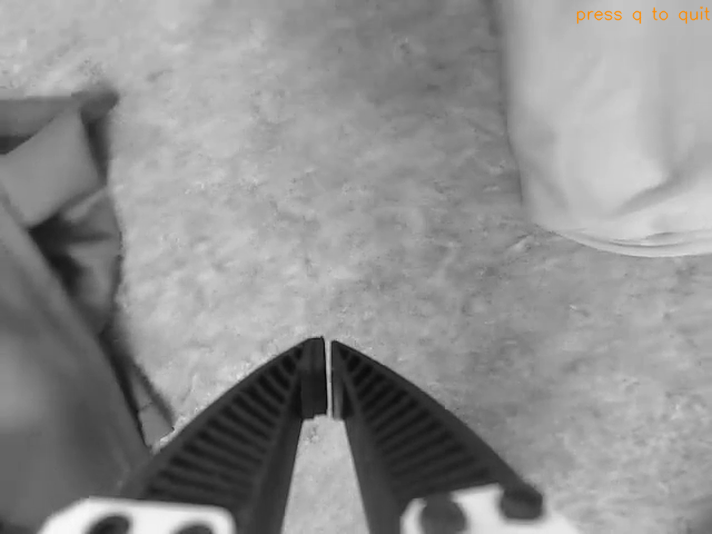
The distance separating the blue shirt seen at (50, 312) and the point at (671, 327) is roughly 11 inches.
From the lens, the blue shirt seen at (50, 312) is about 8 inches away.
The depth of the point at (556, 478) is 10 inches.
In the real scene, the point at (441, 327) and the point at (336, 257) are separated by 2 inches, point to point.
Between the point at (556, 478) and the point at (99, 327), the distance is 9 inches.
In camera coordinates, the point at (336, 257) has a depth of 9 inches.
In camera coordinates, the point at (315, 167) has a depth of 9 inches.
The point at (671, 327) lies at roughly 9 inches from the camera.
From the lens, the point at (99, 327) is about 9 inches away.
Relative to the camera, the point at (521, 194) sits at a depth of 9 inches.
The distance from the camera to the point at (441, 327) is 9 inches.
